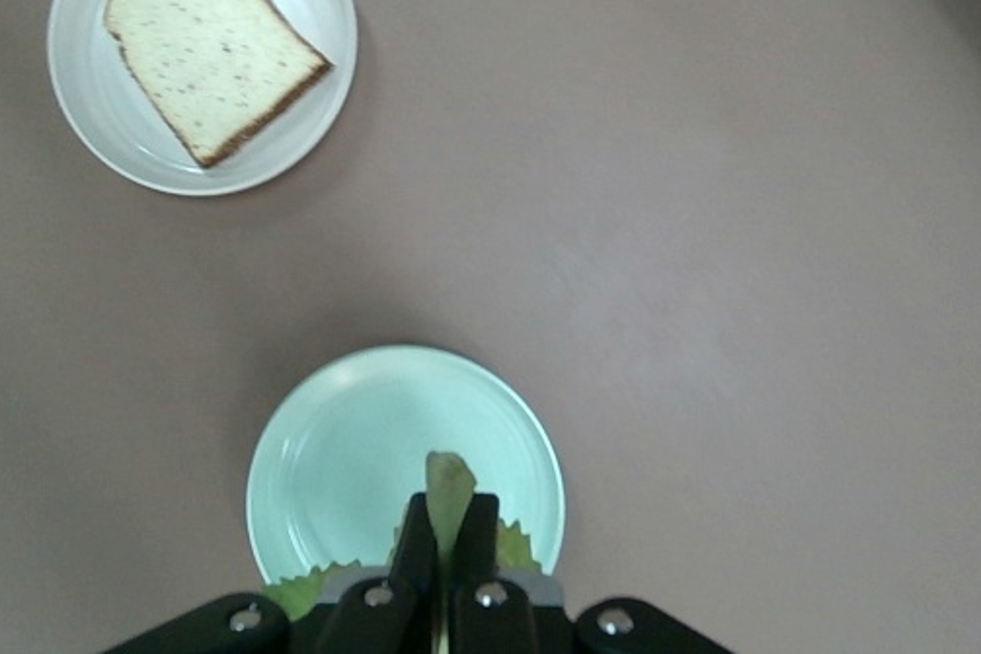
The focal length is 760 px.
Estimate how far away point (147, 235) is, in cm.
50.2
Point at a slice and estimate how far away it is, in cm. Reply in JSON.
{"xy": [211, 40], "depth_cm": 48.7}
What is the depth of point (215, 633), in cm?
10.6
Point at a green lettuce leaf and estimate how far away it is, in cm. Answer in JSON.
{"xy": [447, 475], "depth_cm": 15.8}
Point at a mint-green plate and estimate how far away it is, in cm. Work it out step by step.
Pixel: (365, 459)
Edge pixels: (250, 467), (556, 455)
Size in the image = sqrt((556 - 250)^2 + (467 - 455)^2) = 306 px
Physical size: about 19.1 cm
Depth = focal length * physical size / size in the image = 760 * 19.1 / 306 = 47.4 cm
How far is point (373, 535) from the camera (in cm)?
48.4
